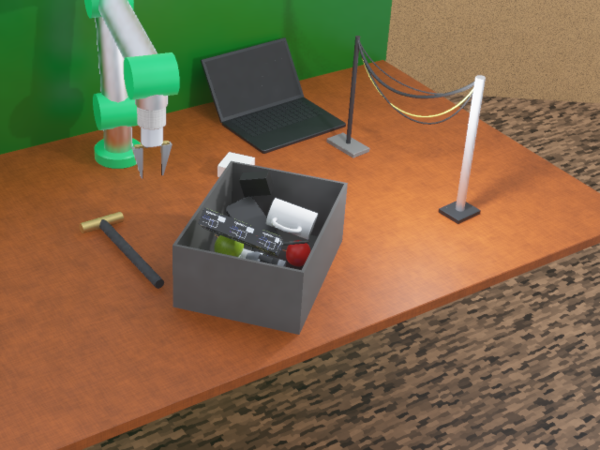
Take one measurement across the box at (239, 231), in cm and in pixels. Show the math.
Real span ≈ 18.9 cm
Opposite edges: (201, 217), (281, 247)
Span in the image = sqrt((281 - 201)^2 + (247 - 217)^2) = 85 px
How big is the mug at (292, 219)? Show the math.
Real span ≈ 10.6 cm
Opposite edges: (270, 211), (312, 226)
Span in the image = sqrt((312 - 270)^2 + (226 - 211)^2) = 45 px
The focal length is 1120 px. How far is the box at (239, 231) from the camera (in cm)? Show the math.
Distance = focal length * real span / span in the image = 1120 * 18.9 / 85 = 249.0 cm
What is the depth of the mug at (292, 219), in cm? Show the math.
Distance = focal length * real span / span in the image = 1120 * 10.6 / 45 = 263.8 cm
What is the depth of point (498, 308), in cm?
417.2
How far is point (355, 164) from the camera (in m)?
3.154
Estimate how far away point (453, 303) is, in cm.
418.6
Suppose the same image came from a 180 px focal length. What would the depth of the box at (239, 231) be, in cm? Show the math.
Distance = focal length * real span / span in the image = 180 * 18.9 / 85 = 40.0 cm
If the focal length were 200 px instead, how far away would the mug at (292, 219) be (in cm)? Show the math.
Distance = focal length * real span / span in the image = 200 * 10.6 / 45 = 47.1 cm
